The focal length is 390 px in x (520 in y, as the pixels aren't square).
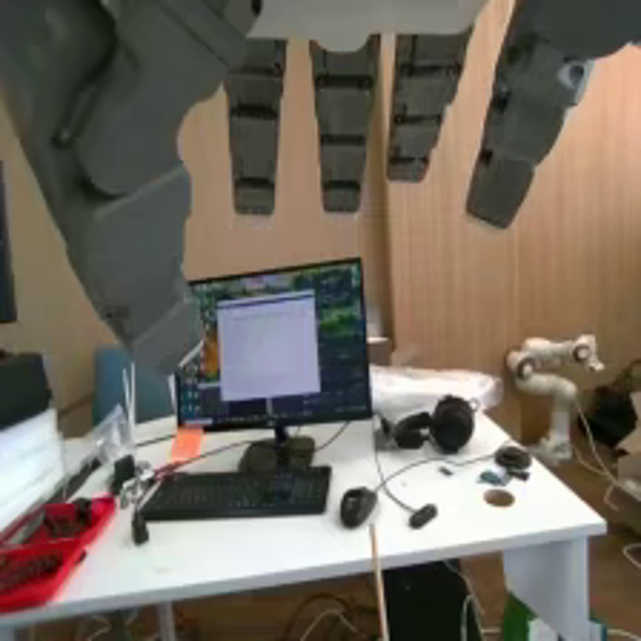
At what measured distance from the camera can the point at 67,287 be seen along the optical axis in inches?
99.64

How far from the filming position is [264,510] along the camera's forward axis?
87.4 cm

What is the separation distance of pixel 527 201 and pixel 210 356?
7.844ft

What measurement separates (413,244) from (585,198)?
49.68 inches

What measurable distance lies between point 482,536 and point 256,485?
0.520 m

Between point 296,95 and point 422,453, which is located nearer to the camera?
point 422,453

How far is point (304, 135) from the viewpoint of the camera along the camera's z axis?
8.481 ft

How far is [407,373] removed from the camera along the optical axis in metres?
1.236

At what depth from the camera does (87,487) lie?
106.3 centimetres

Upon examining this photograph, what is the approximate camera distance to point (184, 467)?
112.3cm

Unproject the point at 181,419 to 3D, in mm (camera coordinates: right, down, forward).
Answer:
(-397, 209, 1087)

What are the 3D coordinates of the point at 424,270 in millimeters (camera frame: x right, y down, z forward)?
(653, -240, 2557)

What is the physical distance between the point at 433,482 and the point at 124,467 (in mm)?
819

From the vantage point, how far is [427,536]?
2.466ft

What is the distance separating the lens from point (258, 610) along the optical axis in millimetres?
1729

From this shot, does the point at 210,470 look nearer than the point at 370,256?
Yes

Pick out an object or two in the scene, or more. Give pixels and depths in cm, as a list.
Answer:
- keyboard (238, 496): 93.1 cm
- monitor (270, 344): 106.6 cm
- wood-panelled wall (573, 244): 270.2 cm
- mouse (359, 505): 81.5 cm

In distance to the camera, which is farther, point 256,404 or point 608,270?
point 608,270
